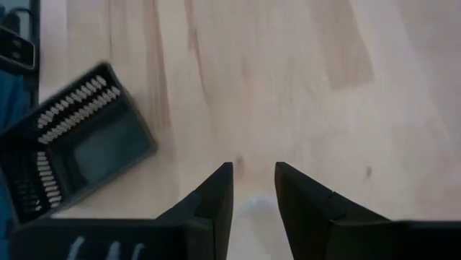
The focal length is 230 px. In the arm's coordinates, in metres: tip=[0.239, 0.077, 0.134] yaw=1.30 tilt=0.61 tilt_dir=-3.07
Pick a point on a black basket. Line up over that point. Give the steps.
Black basket: pixel (77, 141)
Spot straight below the gripper: (271, 176)
Error right in the picture ≈ -0.236 m
Error up in the picture ≈ 0.040 m
Picture right, in the arm's axes = (cos(yaw), sin(yaw)) = (cos(1.30), sin(1.30)) = (0.267, 0.964)
Picture up, in the arm's axes = (-sin(yaw), cos(yaw)) = (-0.964, 0.267)
Move = error right × picture right + error up × picture up = -0.236 × (0.267, 0.964) + 0.040 × (-0.964, 0.267) = (-0.102, -0.217) m
Target = tip + move = (0.239, 0.077) + (-0.102, -0.217) = (0.137, -0.140) m
Length of the move = √((-0.102)² + (-0.217)²) = 0.240 m
Lined up to begin with (within 0.02 m)? 0.240 ≥ 0.02, so no
